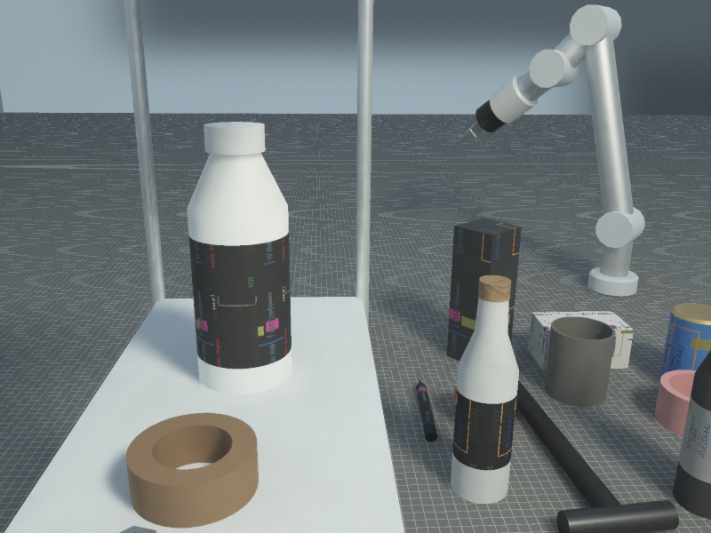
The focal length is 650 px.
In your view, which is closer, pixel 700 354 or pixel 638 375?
pixel 700 354

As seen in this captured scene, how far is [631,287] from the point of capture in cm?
123.8

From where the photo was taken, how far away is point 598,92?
118.5cm

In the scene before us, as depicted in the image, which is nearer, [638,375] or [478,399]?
[478,399]

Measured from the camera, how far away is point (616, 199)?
1.211 metres

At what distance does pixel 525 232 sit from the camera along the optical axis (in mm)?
1698

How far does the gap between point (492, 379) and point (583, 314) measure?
1.394ft

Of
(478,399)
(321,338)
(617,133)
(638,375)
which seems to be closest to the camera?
(321,338)

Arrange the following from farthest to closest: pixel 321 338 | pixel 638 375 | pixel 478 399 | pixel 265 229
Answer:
pixel 638 375 → pixel 478 399 → pixel 321 338 → pixel 265 229

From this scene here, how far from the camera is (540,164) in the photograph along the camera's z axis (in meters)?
2.767

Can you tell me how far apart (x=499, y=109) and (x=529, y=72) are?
0.088 m

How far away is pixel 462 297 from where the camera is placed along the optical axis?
0.945 metres

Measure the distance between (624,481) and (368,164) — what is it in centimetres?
48.1

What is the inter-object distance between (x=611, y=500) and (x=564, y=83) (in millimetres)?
830

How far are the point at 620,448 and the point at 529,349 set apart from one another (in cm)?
26.5

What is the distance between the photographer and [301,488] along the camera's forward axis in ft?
0.892

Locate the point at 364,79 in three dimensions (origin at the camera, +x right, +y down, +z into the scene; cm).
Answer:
(0.6, -12.5, 43.6)

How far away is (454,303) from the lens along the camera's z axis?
959mm

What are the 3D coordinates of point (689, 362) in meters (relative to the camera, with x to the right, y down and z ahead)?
(0.443, 0.128, 0.867)

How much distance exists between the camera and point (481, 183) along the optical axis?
2.348m

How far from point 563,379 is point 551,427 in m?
0.113

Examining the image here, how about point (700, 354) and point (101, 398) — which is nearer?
point (101, 398)

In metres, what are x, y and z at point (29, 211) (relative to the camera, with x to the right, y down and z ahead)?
(-0.933, -0.157, 1.869)
